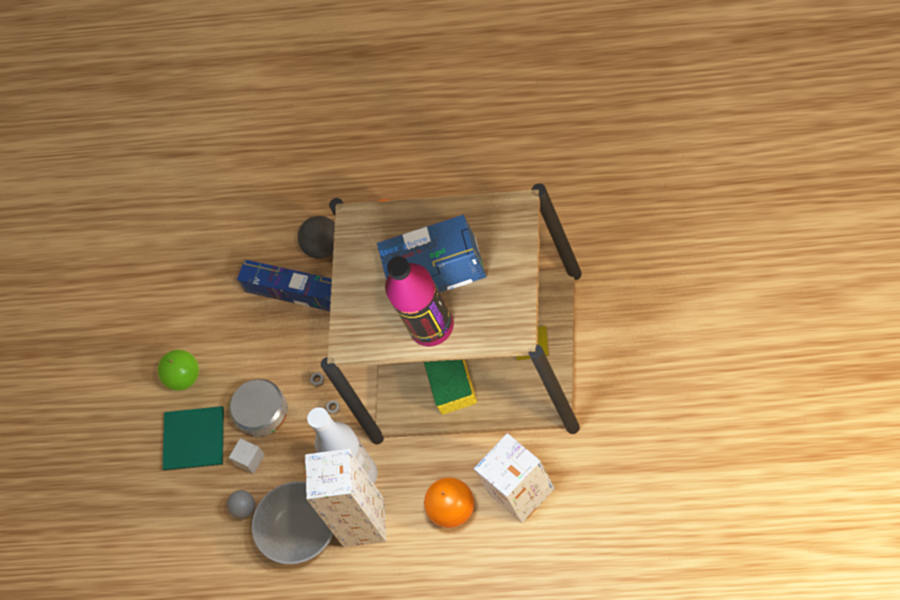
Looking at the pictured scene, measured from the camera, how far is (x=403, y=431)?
415.8 cm

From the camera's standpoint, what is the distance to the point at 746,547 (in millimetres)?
3980

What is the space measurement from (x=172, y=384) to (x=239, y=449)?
0.513 feet

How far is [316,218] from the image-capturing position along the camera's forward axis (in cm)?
428.3

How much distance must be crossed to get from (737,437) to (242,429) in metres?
0.748

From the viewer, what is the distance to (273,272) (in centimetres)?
427.7

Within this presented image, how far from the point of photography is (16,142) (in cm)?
453.6

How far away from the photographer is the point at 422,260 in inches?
152.06

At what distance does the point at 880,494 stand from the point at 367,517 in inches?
28.94

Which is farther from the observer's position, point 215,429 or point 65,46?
point 65,46

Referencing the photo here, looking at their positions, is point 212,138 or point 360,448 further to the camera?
point 212,138

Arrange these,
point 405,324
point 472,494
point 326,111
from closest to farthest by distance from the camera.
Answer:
point 405,324, point 472,494, point 326,111

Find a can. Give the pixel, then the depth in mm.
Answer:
(258,407), 4203 mm

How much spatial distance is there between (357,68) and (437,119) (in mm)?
169

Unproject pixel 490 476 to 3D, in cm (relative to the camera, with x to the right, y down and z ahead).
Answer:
(5.8, 25.3, 398.4)

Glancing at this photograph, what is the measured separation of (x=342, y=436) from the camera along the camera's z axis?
400.7 cm

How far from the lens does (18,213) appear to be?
4.480 metres

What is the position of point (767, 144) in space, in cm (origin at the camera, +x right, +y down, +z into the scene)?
(48.2, -23.6, 423.4)
